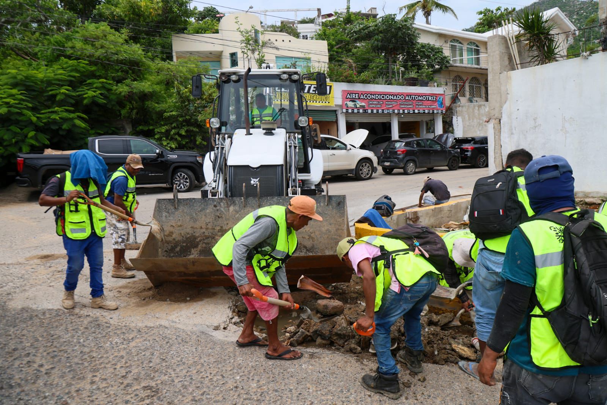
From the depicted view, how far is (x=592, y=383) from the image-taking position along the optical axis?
1.91m

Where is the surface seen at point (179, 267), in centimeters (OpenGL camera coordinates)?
(-124, -65, -461)

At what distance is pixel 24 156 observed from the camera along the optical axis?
1223 centimetres

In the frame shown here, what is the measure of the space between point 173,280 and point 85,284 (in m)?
1.34

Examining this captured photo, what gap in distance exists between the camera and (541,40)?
10.3m

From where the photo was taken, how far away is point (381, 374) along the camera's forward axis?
10.8ft

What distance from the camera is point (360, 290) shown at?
5605 millimetres

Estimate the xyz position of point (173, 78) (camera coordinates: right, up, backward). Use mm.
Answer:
(-5370, 5126, -19141)

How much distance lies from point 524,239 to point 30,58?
20.6m

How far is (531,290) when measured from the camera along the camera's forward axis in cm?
192

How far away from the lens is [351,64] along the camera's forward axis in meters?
26.5

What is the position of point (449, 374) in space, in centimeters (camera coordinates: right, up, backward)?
(114, -134, -360)

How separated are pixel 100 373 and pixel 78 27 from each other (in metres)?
20.0

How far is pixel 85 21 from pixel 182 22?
15.2ft

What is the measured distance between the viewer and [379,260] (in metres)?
3.20

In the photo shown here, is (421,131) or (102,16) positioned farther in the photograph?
(421,131)

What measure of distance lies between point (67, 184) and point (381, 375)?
351 cm

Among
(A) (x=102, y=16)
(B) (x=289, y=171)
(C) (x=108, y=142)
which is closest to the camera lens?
(B) (x=289, y=171)

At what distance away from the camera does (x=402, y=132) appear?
92.4 ft

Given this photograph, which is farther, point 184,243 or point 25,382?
point 184,243

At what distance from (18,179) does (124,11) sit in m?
12.8

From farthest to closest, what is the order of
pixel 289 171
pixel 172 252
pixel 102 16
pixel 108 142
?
pixel 102 16 → pixel 108 142 → pixel 289 171 → pixel 172 252
